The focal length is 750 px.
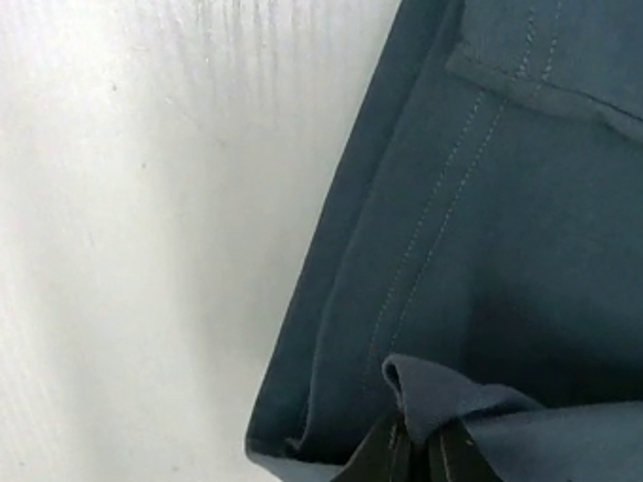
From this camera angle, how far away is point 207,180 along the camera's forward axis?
0.202 metres

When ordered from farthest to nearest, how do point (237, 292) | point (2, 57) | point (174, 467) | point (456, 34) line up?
point (174, 467)
point (237, 292)
point (2, 57)
point (456, 34)

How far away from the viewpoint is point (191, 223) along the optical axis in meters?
0.209

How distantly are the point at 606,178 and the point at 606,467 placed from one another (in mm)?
74

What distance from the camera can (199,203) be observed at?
206 millimetres

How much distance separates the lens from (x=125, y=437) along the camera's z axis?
247 mm

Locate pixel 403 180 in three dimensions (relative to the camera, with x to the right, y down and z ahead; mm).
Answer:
(21, -15, 189)

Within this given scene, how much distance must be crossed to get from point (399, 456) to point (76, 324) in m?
0.140

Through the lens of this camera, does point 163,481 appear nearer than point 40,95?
No

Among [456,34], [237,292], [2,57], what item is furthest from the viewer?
[237,292]

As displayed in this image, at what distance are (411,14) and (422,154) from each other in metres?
0.033

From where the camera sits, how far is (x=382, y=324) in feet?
0.666

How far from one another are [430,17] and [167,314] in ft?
0.367

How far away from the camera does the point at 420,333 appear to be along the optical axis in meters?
0.203

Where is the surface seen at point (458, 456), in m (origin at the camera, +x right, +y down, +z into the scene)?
(0.021, 0.034, 0.112)

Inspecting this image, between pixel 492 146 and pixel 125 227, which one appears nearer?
pixel 492 146

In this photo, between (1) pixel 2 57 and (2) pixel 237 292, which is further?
(2) pixel 237 292

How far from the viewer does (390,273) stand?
0.198 m

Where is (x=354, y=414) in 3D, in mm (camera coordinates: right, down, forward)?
(10, 51, 214)

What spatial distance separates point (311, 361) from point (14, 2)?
0.378ft

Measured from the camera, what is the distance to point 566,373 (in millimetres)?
204

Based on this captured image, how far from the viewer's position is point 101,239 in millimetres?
215
